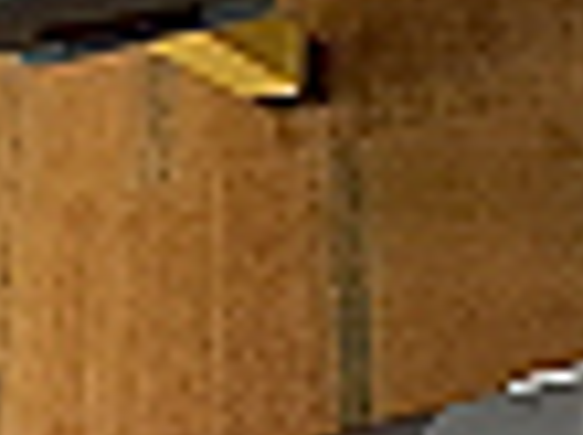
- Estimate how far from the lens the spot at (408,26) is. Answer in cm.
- Roughly 112.9 cm from the viewpoint.
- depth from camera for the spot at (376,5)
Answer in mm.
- About 1158 mm from the camera.
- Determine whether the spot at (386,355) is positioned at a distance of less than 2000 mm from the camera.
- yep
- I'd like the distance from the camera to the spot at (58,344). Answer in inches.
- 53.4 in from the camera.
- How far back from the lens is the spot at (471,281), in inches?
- It's 40.7 in away.
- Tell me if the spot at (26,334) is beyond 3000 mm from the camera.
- nope
